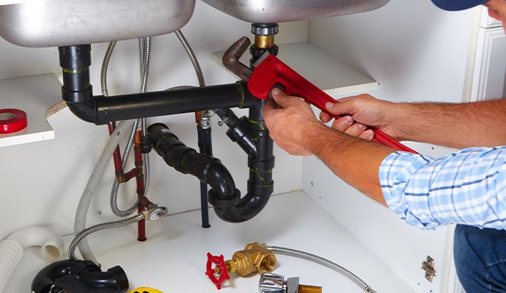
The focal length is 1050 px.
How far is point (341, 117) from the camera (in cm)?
172.0
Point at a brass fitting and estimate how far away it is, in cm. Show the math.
Pixel: (251, 261)
Edges: (226, 264), (275, 256)
Size in pixels = √((275 - 226)² + (264 - 256)²) = 50 px
Real size ≈ 9.5 cm
Depth = focal length · real size / size in pixels = 1050 · 9.5 / 50 = 199.5 cm
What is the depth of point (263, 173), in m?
1.970
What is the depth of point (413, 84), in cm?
190.0
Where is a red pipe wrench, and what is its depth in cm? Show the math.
Pixel: (299, 88)
Edges: (254, 66), (416, 152)
Size in pixels = √((416 - 254)² + (152 - 66)²) = 183 px
Real size ≈ 30.5 cm
Depth = focal length · real size / size in pixels = 1050 · 30.5 / 183 = 175.0 cm
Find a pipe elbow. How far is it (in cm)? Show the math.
Pixel: (240, 208)
Edges: (215, 212), (266, 204)
Size in pixels = √((266 - 215)² + (212 - 204)²) = 52 px
Real size ≈ 10.0 cm
Depth = focal length · real size / size in pixels = 1050 · 10.0 / 52 = 201.9 cm
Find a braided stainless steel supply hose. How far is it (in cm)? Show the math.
Pixel: (122, 223)
Edges: (69, 246), (166, 207)
Size in pixels = √((166 - 69)² + (246 - 207)²) = 105 px
Real size ≈ 20.2 cm
Depth = focal length · real size / size in pixels = 1050 · 20.2 / 105 = 202.0 cm
